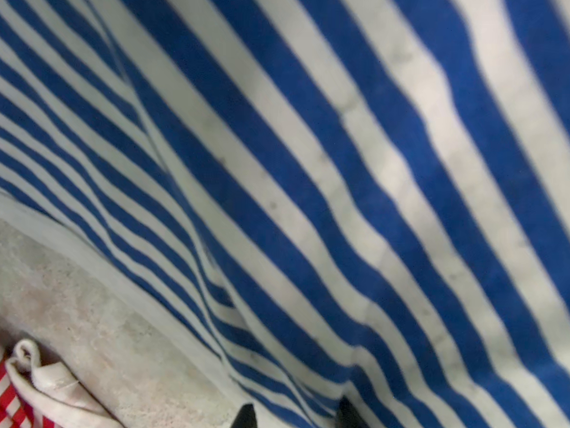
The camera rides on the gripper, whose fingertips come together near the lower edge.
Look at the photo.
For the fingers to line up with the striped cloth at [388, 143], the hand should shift 0.016 meters right.
